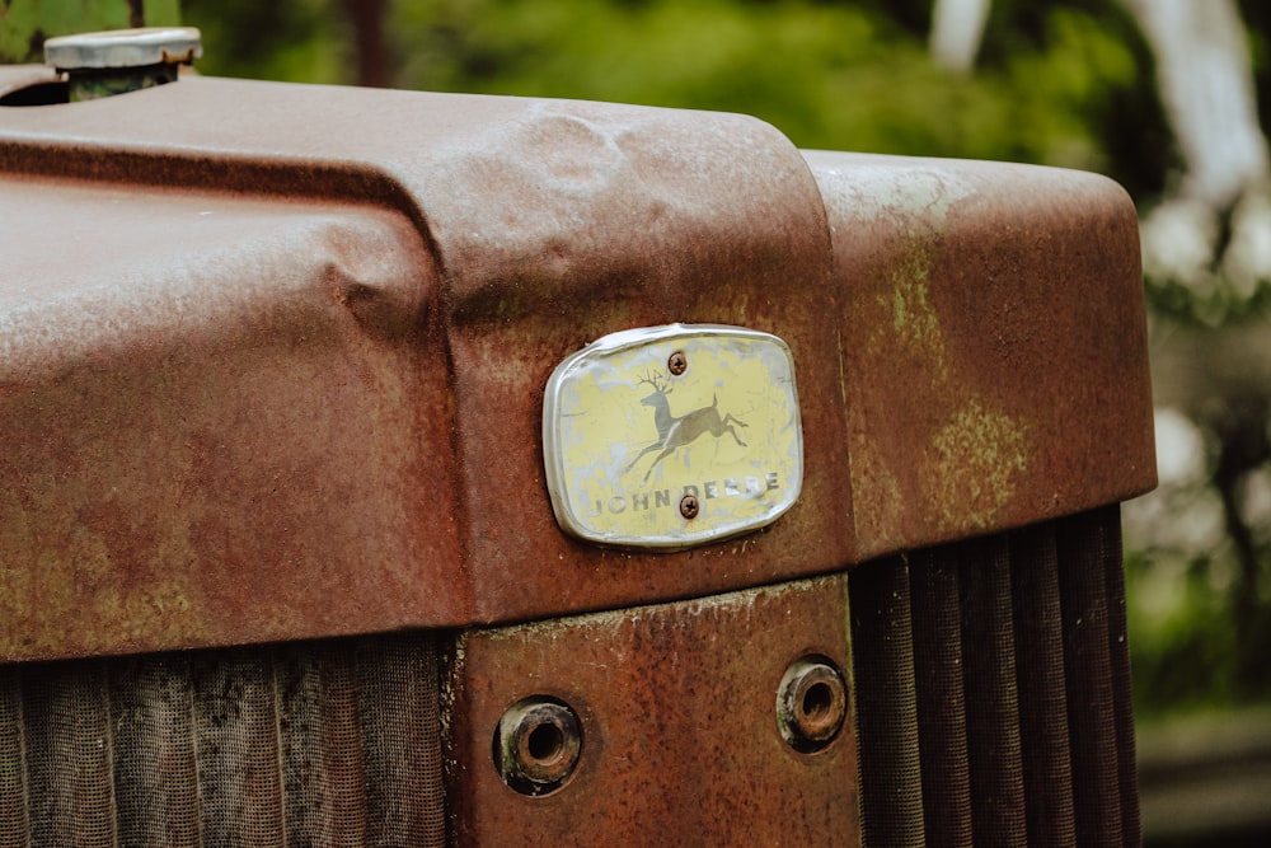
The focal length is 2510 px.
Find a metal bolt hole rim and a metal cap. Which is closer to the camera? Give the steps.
Metal bolt hole rim: at (811, 703), depth ≈ 115.1 cm
Metal cap: at (125, 48), depth ≈ 130.8 cm
Compare the depths: 115.1 < 130.8
Closer: metal bolt hole rim
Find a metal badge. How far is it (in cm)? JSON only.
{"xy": [672, 436], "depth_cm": 109.2}
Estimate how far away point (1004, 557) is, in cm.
127.5
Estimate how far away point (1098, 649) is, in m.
1.344
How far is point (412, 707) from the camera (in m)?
1.082
